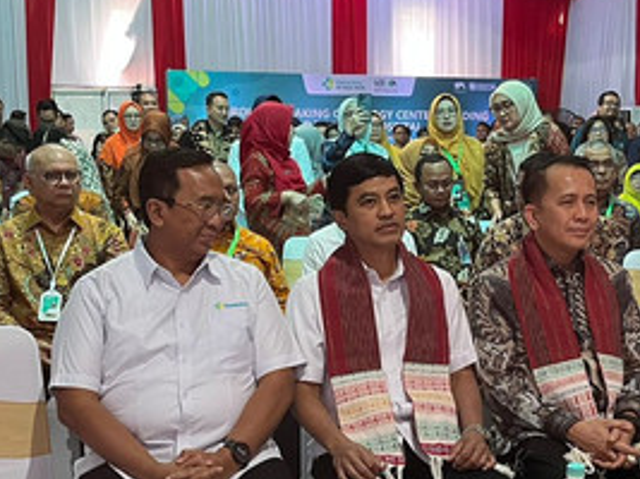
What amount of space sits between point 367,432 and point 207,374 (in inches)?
17.8

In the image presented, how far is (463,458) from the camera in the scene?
2.74 m

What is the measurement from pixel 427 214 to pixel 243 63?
35.3ft

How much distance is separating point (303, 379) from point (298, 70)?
12516 millimetres

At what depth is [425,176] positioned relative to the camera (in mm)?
4247

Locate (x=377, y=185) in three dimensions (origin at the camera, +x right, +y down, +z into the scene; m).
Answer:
(0.16, -0.15, 2.94)

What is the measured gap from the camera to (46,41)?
44.8ft

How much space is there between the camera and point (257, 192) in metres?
4.76

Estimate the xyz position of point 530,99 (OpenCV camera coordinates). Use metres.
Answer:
(1.13, -0.74, 5.70)

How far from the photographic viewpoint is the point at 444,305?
298 centimetres

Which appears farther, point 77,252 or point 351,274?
point 77,252

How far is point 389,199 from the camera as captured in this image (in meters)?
2.95

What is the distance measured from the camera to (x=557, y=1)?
16.0 m

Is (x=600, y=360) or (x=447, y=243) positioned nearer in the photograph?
(x=600, y=360)

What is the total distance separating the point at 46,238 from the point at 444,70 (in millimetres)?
12512

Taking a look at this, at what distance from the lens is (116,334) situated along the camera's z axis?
2746mm

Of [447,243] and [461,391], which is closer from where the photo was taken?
[461,391]

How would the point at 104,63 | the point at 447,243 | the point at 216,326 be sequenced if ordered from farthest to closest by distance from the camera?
the point at 104,63
the point at 447,243
the point at 216,326

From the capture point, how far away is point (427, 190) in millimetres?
4238

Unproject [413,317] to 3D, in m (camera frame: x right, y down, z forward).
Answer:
(0.26, 0.22, 2.93)

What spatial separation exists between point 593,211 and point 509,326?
402 mm

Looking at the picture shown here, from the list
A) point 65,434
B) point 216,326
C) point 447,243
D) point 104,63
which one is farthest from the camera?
point 104,63

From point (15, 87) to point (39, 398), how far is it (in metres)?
11.4
